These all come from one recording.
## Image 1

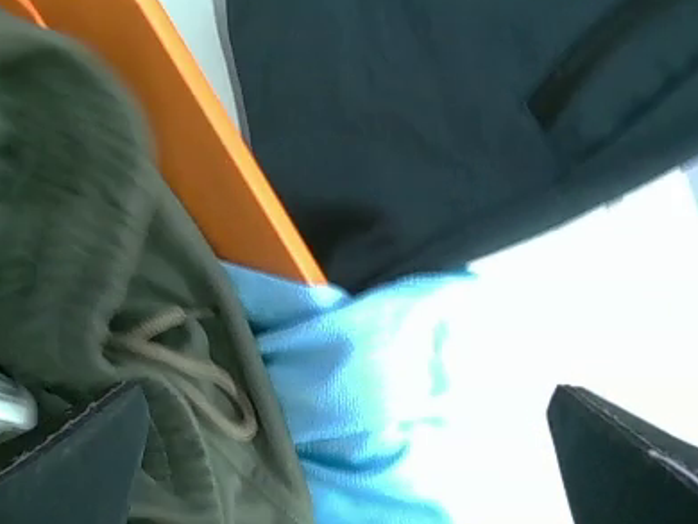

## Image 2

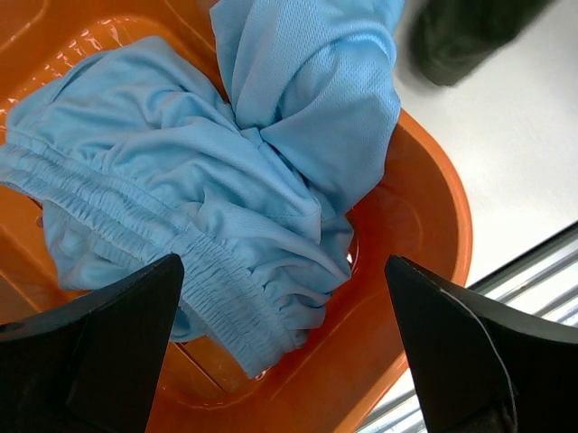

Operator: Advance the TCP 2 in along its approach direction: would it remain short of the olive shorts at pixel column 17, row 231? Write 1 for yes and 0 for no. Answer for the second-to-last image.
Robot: 1
